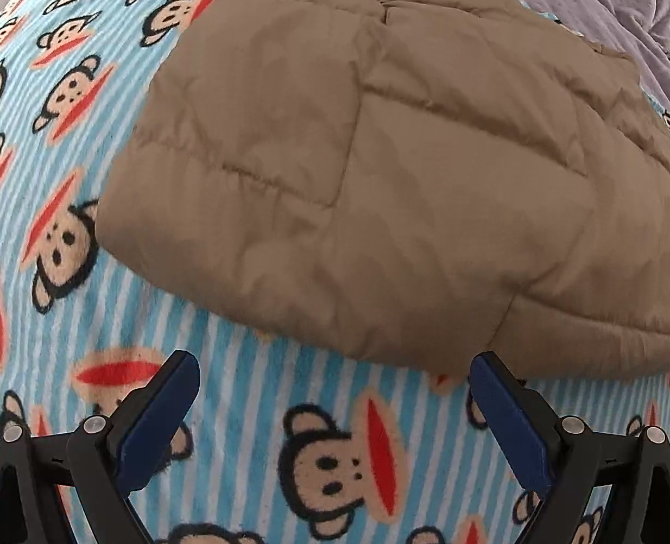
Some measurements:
Prompt: Depth estimate for the tan quilted puffer jacket seen at (385, 170), please. Give it in centimetres.
Response: Depth: 12.8 cm.

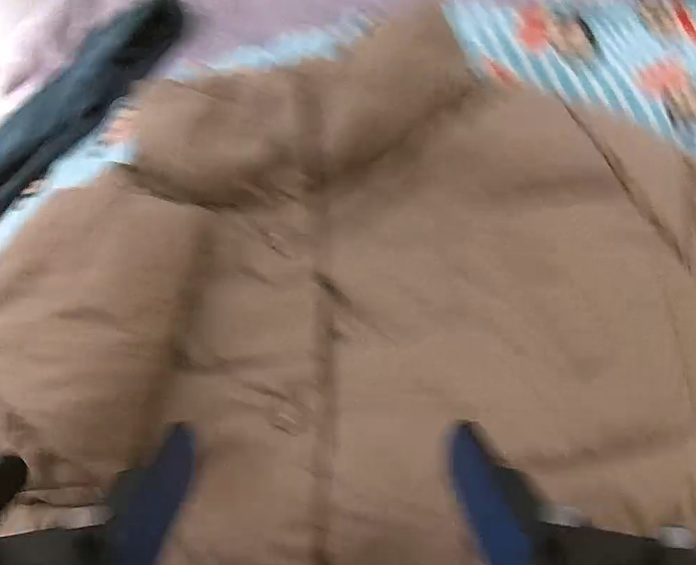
Prompt: Depth estimate for the spot at (611, 395), please. Give it in centimetres.
Response: Depth: 14.4 cm.

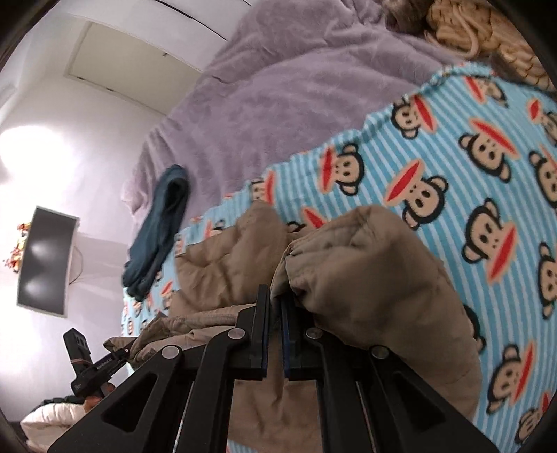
Prompt: Depth estimate for the spot at (148, 150), please. Give it in centimetres.
Response: Depth: 75.7 cm.

